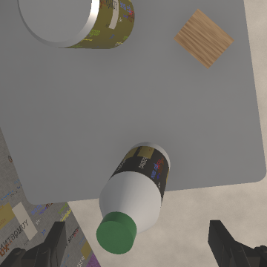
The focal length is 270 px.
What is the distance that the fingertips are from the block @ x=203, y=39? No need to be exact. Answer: Roughly 19 cm.
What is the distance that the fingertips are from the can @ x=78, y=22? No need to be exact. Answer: Roughly 15 cm.
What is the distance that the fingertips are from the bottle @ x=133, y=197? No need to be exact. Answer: Roughly 4 cm.
